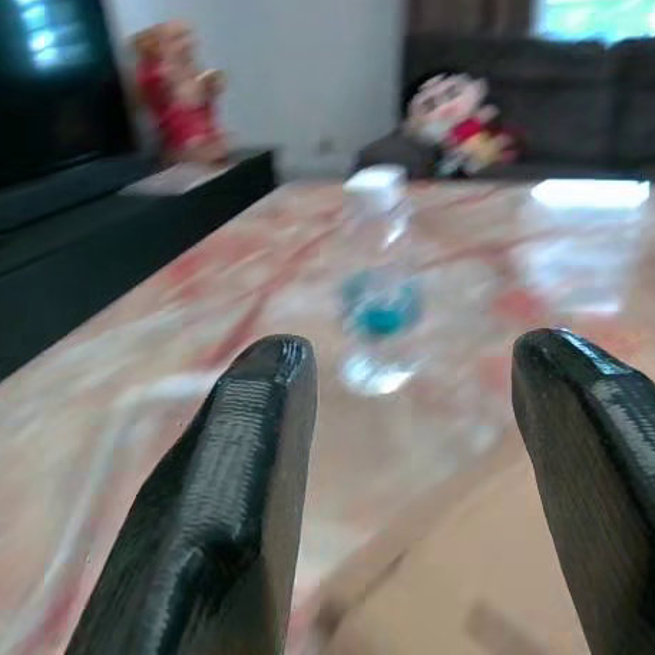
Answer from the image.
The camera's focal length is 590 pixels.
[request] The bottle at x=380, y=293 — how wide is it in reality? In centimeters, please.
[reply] 4.6
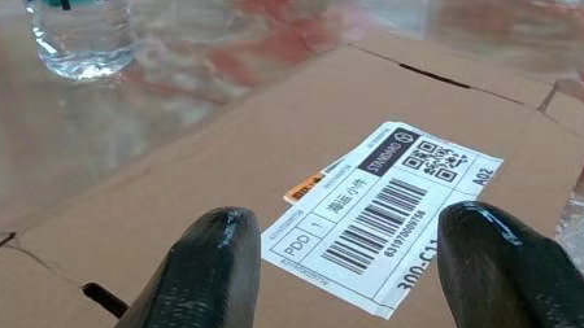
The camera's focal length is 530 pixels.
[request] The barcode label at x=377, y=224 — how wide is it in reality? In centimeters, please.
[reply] 1.4
